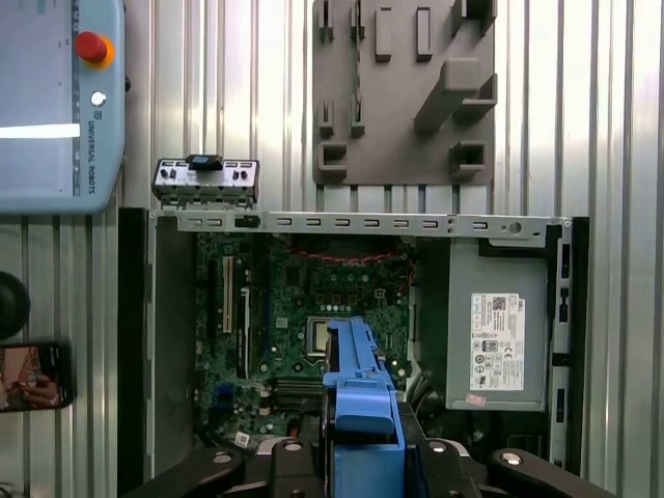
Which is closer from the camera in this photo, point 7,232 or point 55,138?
point 55,138

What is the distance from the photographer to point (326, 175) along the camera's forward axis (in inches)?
18.19

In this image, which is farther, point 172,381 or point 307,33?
point 307,33

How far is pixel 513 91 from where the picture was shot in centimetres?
47.8

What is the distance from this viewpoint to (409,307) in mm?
468

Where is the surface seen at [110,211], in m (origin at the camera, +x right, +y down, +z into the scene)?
(-0.265, -0.051, 0.487)

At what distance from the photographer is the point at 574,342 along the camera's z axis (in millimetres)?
311

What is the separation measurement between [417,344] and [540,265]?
0.184m

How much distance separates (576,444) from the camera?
31.1cm

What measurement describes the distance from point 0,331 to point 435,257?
0.511 meters

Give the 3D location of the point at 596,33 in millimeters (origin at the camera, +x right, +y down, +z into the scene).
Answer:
(308, -258, 475)

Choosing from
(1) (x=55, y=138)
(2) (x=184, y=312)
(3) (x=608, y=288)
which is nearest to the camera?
(2) (x=184, y=312)

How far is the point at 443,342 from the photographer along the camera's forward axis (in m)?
0.340

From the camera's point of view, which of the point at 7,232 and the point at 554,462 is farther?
the point at 7,232

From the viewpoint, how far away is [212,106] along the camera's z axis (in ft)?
1.584

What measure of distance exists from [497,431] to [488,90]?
0.383 meters

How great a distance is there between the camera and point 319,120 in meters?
0.456

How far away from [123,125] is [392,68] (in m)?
0.309

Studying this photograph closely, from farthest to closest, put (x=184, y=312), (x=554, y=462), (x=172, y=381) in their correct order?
(x=184, y=312) > (x=172, y=381) > (x=554, y=462)

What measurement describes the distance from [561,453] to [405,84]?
395mm

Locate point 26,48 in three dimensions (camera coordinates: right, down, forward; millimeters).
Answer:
(-342, -230, 454)

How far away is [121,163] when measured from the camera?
48.4cm

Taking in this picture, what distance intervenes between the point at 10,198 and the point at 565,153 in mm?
640
